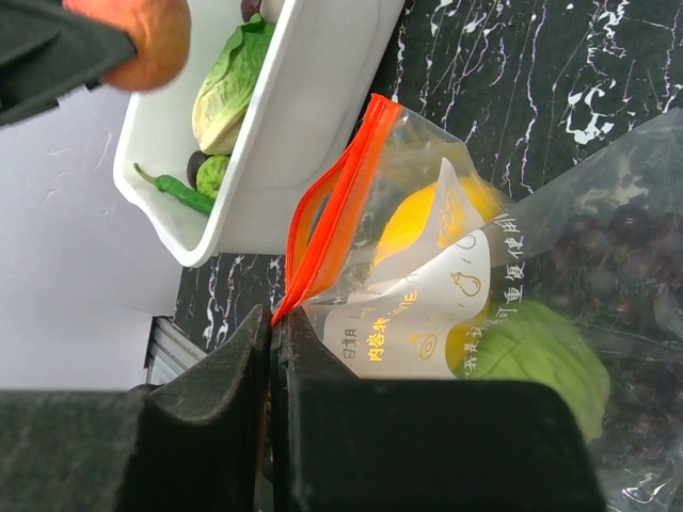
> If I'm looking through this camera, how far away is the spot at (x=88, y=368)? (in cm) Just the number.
72.7
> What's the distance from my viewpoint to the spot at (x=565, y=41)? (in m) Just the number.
0.364
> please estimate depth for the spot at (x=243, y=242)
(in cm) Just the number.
46.0
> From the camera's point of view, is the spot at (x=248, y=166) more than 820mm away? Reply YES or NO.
NO
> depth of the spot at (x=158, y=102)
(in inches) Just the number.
23.9
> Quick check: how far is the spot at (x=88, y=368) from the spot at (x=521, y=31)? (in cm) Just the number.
75.4
